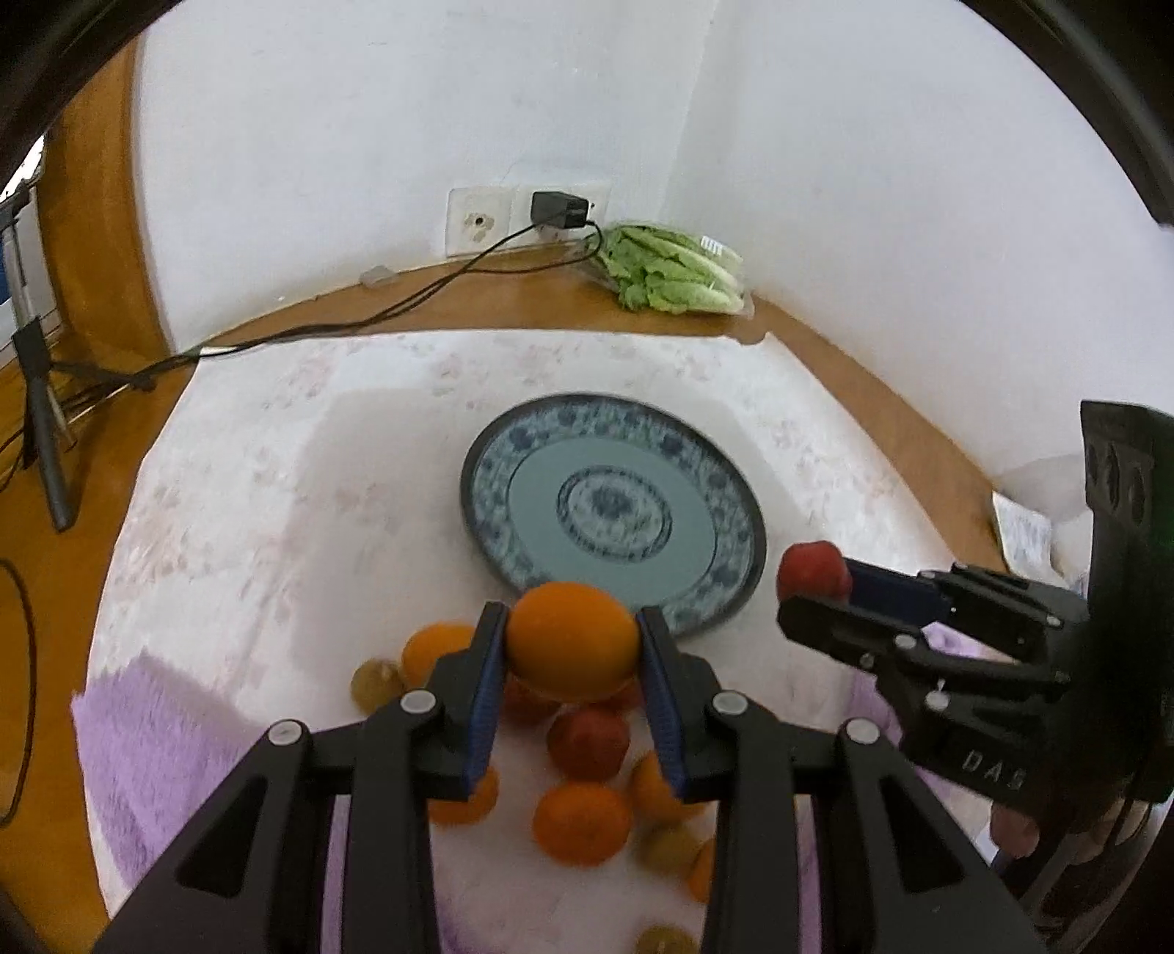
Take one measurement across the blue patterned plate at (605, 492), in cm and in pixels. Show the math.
Real span ≈ 17.6 cm
Opposite edges: (464, 465), (766, 549)
Span in pixels = √((766 − 464)² + (549 − 465)²) = 313 px
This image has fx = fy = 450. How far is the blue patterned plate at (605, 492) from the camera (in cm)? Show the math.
Depth = focal length × real span ÷ span in pixels = 450 × 17.6 ÷ 313 = 25.3 cm
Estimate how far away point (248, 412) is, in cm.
25.6
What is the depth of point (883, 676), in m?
0.102
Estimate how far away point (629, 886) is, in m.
0.132
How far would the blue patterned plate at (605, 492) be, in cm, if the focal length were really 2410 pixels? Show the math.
Depth = focal length × real span ÷ span in pixels = 2410 × 17.6 ÷ 313 = 135.5 cm
